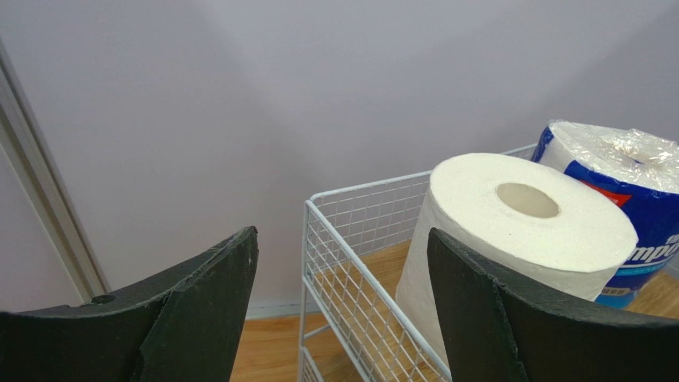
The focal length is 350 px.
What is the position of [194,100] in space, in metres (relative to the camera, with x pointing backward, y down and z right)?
(-0.450, -0.116, -0.187)

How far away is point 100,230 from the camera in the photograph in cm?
53.6

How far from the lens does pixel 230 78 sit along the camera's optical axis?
17.50 inches

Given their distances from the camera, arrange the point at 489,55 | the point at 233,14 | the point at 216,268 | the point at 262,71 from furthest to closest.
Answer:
the point at 489,55 > the point at 262,71 > the point at 233,14 > the point at 216,268

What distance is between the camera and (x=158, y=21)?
1.291ft

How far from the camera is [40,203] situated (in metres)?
0.470

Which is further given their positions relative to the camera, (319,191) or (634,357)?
(319,191)

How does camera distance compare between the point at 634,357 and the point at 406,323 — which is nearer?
the point at 634,357

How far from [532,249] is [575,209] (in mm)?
57

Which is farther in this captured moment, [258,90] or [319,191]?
[319,191]

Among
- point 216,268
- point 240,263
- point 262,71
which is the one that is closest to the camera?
point 216,268

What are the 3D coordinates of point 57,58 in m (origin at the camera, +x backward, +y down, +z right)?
(-0.395, -0.150, -0.319)

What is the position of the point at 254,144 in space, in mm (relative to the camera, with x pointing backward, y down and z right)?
(-502, -66, -122)

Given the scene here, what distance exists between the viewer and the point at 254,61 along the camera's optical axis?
438 millimetres

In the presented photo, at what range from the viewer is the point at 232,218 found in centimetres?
57.0

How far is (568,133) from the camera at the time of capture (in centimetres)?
25.7

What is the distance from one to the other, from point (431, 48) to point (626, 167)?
0.319 m

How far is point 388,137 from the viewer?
54.1 centimetres

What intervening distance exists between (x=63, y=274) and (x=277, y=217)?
34.5 centimetres

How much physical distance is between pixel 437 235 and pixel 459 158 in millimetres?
104

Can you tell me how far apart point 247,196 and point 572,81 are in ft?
1.800

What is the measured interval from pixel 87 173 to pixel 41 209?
0.078 meters

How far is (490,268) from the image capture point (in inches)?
3.96
